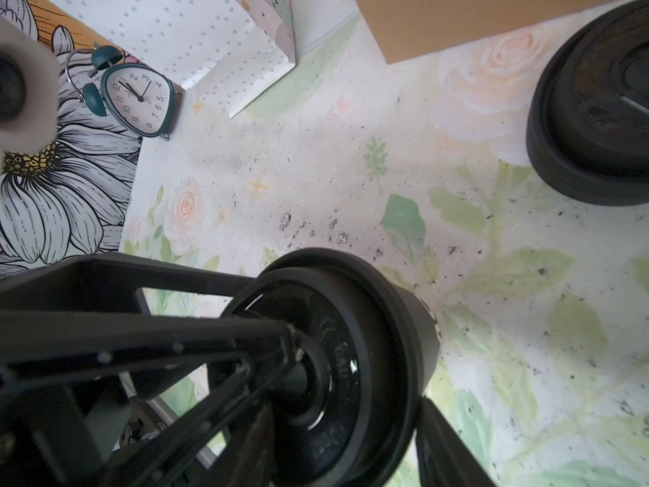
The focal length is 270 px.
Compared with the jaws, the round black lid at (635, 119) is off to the right.
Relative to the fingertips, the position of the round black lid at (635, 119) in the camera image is higher.
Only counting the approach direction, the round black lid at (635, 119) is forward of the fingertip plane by 7.2 centimeters.
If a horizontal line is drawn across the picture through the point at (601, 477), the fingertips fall above it.
